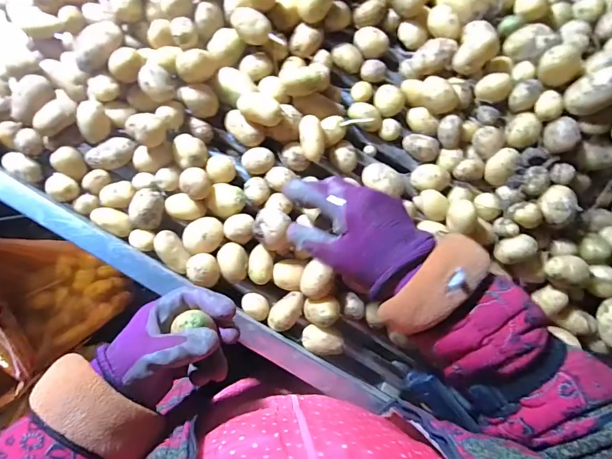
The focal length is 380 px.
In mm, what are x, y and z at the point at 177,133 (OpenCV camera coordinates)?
(-154, -114, 436)

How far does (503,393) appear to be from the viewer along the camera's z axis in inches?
12.02

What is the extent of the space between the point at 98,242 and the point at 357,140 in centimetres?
33.9

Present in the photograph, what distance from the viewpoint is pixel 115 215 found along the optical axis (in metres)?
0.426

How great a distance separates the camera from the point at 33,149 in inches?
16.16

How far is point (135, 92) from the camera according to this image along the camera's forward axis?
0.440 metres

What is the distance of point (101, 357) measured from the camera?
0.953 ft

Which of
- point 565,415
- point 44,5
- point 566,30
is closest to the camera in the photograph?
point 565,415

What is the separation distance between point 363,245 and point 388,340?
0.198 meters

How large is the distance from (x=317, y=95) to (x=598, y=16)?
34.1 cm

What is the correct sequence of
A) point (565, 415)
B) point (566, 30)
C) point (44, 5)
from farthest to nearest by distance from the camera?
point (566, 30), point (44, 5), point (565, 415)

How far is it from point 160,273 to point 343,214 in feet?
0.681

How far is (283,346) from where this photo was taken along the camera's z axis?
0.403 m

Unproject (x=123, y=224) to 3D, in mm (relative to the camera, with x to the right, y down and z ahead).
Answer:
(-214, -6, 424)

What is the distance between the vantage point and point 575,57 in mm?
428

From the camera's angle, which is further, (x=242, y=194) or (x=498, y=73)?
(x=498, y=73)

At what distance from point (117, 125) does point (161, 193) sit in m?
0.103

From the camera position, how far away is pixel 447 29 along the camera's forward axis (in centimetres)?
47.7

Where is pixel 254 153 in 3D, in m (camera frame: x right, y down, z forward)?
(-0.063, -0.092, 0.454)

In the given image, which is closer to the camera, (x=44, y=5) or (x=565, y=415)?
(x=565, y=415)

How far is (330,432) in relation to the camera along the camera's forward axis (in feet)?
0.838

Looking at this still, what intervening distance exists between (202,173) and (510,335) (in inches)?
13.00
